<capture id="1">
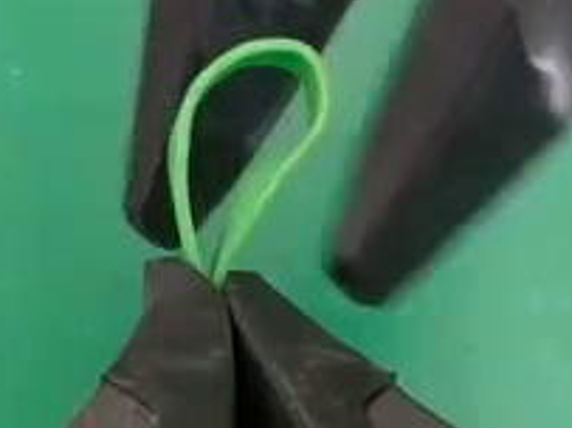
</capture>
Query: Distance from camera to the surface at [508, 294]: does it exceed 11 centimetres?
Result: Yes
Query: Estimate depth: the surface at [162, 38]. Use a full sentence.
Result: Looking through the camera, the surface at [162, 38] is about 13.2 centimetres away.
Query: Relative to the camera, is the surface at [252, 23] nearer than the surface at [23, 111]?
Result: Yes
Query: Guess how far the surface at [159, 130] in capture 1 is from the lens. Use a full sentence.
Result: The distance between the lens and the surface at [159, 130] in capture 1 is 12.6 centimetres.
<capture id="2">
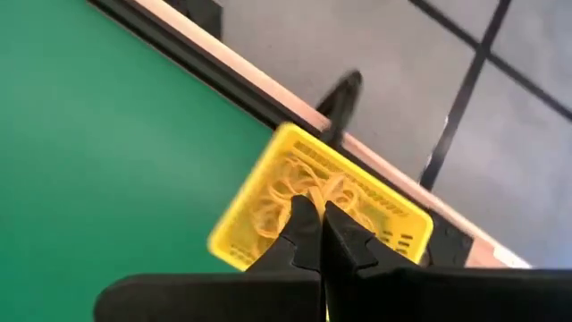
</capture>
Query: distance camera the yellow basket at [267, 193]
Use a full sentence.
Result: From the viewpoint of this photo, the yellow basket at [267, 193] is 24.0 centimetres away.
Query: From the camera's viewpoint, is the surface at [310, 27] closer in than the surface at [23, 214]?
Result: No
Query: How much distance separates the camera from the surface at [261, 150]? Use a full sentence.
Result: In camera coordinates, the surface at [261, 150] has a depth of 27.9 centimetres.
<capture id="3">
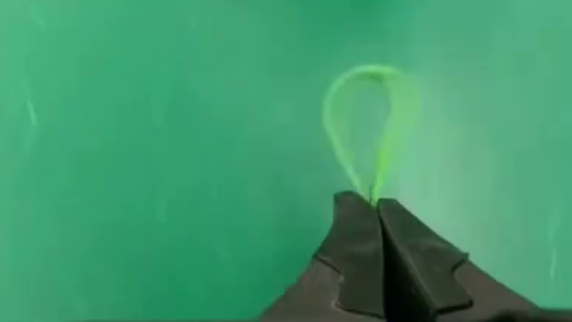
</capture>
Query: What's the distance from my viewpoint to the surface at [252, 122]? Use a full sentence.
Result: As far as I can tell, the surface at [252, 122] is 15.7 centimetres from the camera.
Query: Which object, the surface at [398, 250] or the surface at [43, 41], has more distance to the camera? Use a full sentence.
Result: Of the pair the surface at [398, 250] and the surface at [43, 41], the one farther out is the surface at [43, 41].
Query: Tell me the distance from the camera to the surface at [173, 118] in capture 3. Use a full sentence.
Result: The distance between the lens and the surface at [173, 118] in capture 3 is 15.7 centimetres.
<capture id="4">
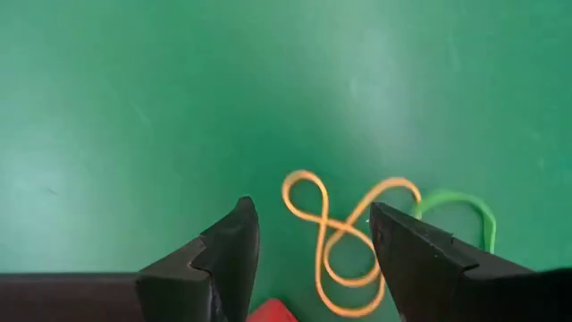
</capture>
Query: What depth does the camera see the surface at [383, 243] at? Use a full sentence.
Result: The distance from the camera to the surface at [383, 243] is 9.4 centimetres.
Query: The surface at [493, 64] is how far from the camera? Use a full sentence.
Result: Seen from the camera, the surface at [493, 64] lies at a depth of 13.5 centimetres.
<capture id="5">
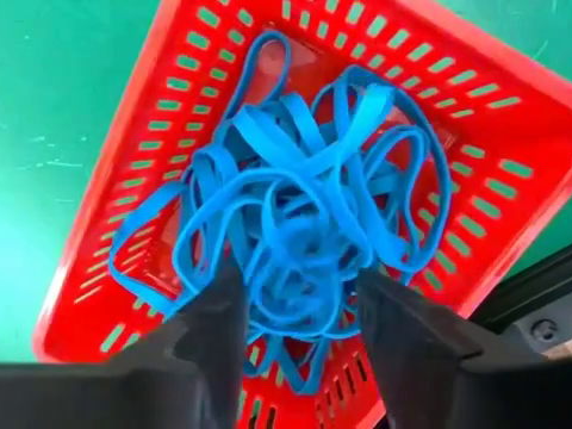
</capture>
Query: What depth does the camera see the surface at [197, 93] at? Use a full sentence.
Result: From where the picture was taken, the surface at [197, 93] is about 12.1 centimetres away.
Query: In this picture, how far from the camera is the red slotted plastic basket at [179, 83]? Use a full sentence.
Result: The distance between the camera and the red slotted plastic basket at [179, 83] comes out to 10.9 centimetres.
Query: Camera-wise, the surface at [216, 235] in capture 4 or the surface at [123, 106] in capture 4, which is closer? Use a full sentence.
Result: From the camera's viewpoint, the closer of the surface at [216, 235] in capture 4 and the surface at [123, 106] in capture 4 is the surface at [216, 235] in capture 4.
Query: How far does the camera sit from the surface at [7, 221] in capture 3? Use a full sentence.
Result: Looking through the camera, the surface at [7, 221] in capture 3 is about 15.1 centimetres away.
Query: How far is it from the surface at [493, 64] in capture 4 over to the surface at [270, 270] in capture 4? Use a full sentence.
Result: From the surface at [493, 64] in capture 4 to the surface at [270, 270] in capture 4 it is 14.9 centimetres.
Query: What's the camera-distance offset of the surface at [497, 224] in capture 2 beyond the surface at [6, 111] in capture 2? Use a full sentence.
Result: The additional distance from the camera to the surface at [497, 224] in capture 2, beyond the surface at [6, 111] in capture 2, is 105.3 centimetres.
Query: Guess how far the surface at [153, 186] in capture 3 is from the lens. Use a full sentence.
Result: The distance between the lens and the surface at [153, 186] in capture 3 is 15.2 centimetres.
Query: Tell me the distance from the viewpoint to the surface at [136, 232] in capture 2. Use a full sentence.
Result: The surface at [136, 232] in capture 2 sits 24.0 centimetres from the camera.
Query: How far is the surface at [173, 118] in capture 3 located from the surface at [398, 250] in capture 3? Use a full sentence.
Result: A straight line from the surface at [173, 118] in capture 3 to the surface at [398, 250] in capture 3 would be 9.9 centimetres long.
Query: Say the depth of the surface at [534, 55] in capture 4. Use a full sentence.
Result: Looking through the camera, the surface at [534, 55] in capture 4 is about 13.3 centimetres away.
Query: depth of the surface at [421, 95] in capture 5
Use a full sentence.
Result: The camera is separated from the surface at [421, 95] in capture 5 by 13.1 centimetres.
